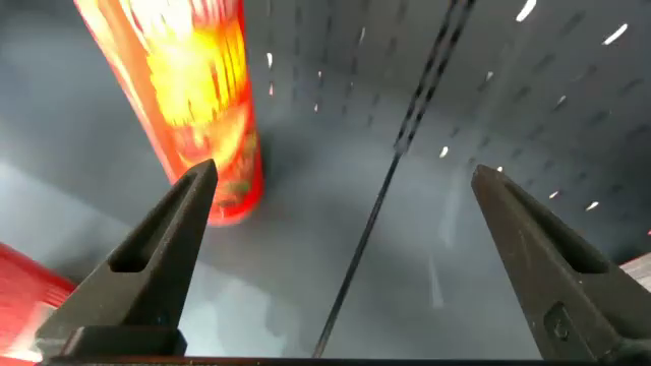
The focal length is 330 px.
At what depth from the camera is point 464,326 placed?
0.219 meters

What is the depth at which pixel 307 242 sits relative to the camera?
0.817ft

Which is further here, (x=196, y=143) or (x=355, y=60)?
(x=355, y=60)

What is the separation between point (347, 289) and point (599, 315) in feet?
0.572

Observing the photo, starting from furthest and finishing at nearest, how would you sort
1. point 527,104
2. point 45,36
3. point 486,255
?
point 45,36, point 486,255, point 527,104

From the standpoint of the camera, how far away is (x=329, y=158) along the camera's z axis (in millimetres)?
295

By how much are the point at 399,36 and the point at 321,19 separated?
55 mm

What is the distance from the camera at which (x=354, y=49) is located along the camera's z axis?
0.245 meters

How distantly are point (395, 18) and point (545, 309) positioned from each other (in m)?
0.190

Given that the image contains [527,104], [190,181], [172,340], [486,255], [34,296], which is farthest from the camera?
[486,255]

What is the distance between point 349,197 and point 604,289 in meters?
0.207

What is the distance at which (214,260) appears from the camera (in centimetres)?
23.4

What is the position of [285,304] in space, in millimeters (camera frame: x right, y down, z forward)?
(-25, 79, 220)

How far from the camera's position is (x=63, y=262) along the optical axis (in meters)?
0.227

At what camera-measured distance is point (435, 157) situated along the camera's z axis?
282 mm

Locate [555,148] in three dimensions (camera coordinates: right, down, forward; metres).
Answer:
(0.145, -0.023, 0.206)

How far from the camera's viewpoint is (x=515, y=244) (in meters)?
0.095

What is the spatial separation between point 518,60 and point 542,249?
15.0 cm

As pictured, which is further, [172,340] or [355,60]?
[355,60]

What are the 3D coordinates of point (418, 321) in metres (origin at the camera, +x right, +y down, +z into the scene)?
(0.062, 0.090, 0.219)

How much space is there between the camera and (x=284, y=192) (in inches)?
10.76

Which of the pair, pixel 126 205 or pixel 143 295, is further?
pixel 126 205

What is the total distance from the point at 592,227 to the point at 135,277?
0.278 meters
